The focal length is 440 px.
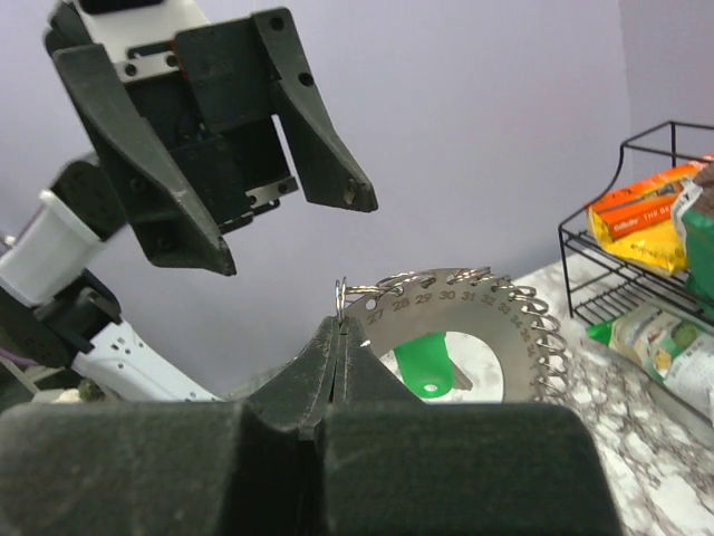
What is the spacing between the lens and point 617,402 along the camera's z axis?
0.552 meters

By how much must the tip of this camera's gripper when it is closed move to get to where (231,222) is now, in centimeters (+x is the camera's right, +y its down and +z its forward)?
(-6.5, -4.6, 9.3)

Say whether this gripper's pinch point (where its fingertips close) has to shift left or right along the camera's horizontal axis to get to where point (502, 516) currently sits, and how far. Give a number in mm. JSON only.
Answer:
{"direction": "right", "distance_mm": 16}

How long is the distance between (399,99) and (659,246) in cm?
42.1

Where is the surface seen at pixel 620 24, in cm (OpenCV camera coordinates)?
(42.5, -40.1, 70.5)

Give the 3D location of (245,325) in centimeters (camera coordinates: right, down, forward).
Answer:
(-21.3, 10.3, 82.0)

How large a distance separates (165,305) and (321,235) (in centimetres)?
30.5

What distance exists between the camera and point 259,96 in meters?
0.236

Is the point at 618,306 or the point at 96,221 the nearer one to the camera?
the point at 96,221

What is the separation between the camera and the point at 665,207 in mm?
557

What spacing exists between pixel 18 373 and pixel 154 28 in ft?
8.566

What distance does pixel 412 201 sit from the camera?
2.531 feet

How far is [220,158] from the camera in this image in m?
0.232

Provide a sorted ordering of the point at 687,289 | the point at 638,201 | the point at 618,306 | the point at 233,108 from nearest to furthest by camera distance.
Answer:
the point at 233,108
the point at 687,289
the point at 638,201
the point at 618,306

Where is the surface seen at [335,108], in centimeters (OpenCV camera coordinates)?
(-3.9, -25.1, 68.1)

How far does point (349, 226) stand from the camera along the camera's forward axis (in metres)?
0.771

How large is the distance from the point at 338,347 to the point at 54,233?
1.226 feet

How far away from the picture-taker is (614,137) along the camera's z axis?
2.588 ft

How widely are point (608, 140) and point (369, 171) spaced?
0.444 meters

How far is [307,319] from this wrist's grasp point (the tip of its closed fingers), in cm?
69.7

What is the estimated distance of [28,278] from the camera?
0.427m

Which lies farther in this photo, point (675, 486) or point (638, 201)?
point (638, 201)

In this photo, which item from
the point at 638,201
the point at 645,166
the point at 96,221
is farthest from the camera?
the point at 645,166

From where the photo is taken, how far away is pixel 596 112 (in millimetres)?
762

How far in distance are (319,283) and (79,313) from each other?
0.406 m

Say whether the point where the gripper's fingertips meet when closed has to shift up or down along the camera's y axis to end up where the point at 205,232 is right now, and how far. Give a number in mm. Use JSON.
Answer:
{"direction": "up", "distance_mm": 34}

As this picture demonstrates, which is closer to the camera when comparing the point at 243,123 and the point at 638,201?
the point at 243,123
